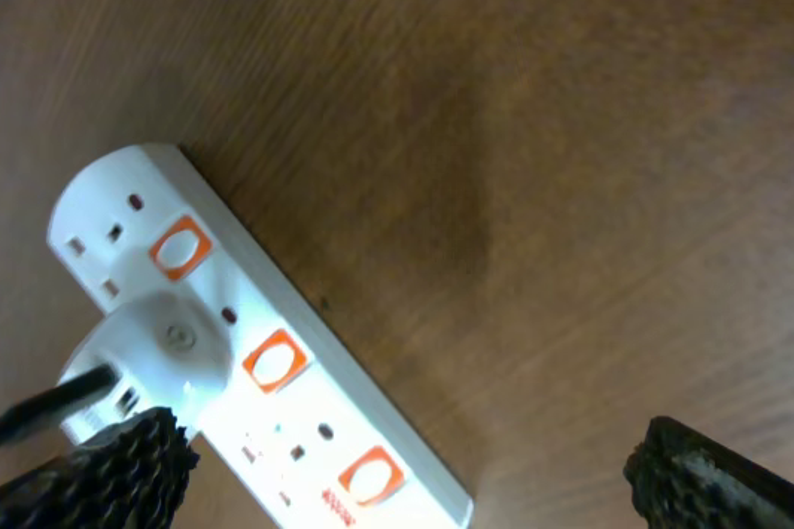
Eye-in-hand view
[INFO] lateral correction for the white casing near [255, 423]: Left
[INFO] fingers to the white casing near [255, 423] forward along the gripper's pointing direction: 6.9 centimetres
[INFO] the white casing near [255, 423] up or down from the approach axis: Down
